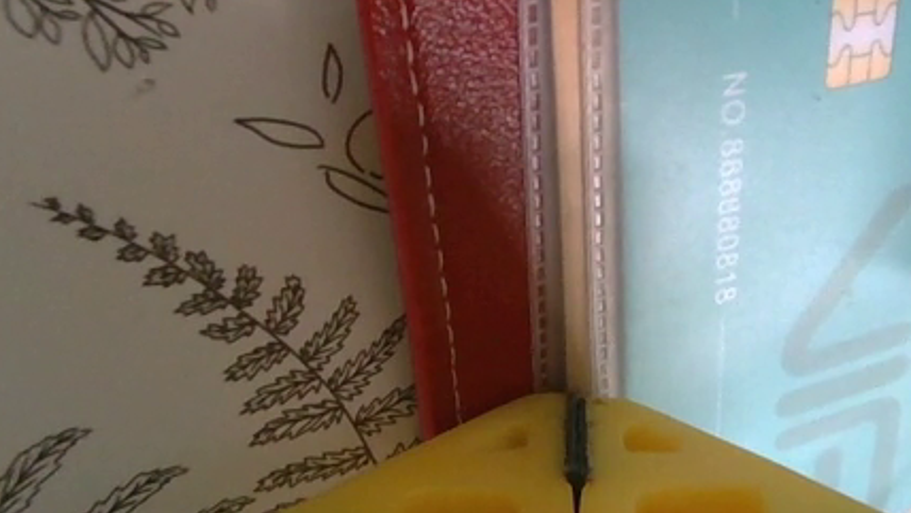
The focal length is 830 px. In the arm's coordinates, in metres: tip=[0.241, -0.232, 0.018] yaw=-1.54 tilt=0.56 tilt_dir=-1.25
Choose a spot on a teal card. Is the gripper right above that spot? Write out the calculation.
Teal card: at (807, 241)
Going straight down, the gripper lands at: (547, 411)
Gap right in the image ≈ 0.026 m
Gap up in the image ≈ 0.021 m
Image right, in the arm's axes = (cos(yaw), sin(yaw)) = (cos(-1.54), sin(-1.54)) = (0.031, -1.000)
Image up, in the arm's axes = (-sin(yaw), cos(yaw)) = (1.000, 0.031)
Move = gap right × image right + gap up × image up = 0.026 × (0.031, -1.000) + 0.021 × (1.000, 0.031) = (0.022, -0.025) m
Target = tip + move = (0.241, -0.232) + (0.022, -0.025) = (0.263, -0.257) m
Length of the move = √(0.022² + (-0.025)²) = 0.033 m
Lined up (within 0.02 m)? 0.033 ≥ 0.02, so no
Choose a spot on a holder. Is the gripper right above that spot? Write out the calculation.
Holder: at (450, 177)
Going straight down, the gripper lands at: (547, 411)
Gap right in the image ≈ -0.013 m
Gap up in the image ≈ 0.034 m
Image right, in the arm's axes = (cos(yaw), sin(yaw)) = (cos(-1.54), sin(-1.54)) = (0.031, -1.000)
Image up, in the arm's axes = (-sin(yaw), cos(yaw)) = (1.000, 0.031)
Move = gap right × image right + gap up × image up = -0.013 × (0.031, -1.000) + 0.034 × (1.000, 0.031) = (0.034, 0.014) m
Target = tip + move = (0.241, -0.232) + (0.034, 0.014) = (0.275, -0.218) m
Length of the move = √(0.034² + 0.014²) = 0.037 m
Lined up (within 0.02 m)? 0.037 ≥ 0.02, so no
